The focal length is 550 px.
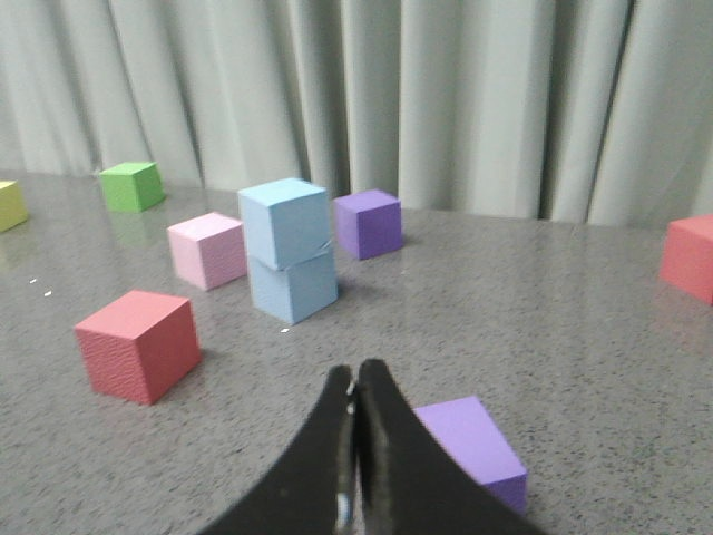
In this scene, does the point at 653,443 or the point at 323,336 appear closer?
the point at 653,443

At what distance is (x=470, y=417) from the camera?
0.300 metres

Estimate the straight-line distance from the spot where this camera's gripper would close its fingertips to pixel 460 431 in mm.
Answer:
193

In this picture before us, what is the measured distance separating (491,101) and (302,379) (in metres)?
0.448

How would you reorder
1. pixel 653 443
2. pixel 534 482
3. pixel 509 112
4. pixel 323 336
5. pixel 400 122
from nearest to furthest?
pixel 534 482 → pixel 653 443 → pixel 323 336 → pixel 509 112 → pixel 400 122

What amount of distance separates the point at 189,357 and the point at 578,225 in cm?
49.2

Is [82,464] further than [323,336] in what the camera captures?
No

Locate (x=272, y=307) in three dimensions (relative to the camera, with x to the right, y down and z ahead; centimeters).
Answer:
(-7.8, 5.0, 52.8)

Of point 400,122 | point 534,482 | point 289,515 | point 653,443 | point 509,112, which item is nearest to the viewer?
point 289,515

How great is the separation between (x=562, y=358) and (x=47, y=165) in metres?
1.056

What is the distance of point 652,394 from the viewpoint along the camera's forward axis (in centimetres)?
39.9

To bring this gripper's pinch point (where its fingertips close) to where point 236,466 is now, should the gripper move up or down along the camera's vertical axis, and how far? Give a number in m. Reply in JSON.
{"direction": "down", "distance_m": 0.107}

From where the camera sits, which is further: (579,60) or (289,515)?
(579,60)

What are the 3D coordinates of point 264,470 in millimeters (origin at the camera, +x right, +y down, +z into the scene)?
(-57, 140, 357)

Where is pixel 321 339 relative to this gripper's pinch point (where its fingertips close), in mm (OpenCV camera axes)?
(-31, 44, 375)

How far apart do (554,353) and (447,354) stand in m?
0.086

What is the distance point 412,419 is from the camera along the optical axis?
0.089 meters

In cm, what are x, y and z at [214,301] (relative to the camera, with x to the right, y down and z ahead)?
(-14.4, 4.9, 57.0)

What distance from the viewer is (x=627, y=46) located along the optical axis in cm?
61.4

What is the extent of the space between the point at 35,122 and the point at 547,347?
41.04 inches

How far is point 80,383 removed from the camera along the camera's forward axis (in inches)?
17.94

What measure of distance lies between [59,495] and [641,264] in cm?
56.2

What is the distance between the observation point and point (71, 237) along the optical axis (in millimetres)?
767

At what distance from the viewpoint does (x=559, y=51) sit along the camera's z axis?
0.661 m

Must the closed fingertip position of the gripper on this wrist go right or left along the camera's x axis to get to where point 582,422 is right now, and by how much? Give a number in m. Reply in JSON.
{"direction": "right", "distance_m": 0.153}

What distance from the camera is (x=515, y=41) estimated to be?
0.652 metres

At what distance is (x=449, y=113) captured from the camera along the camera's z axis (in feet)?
2.449
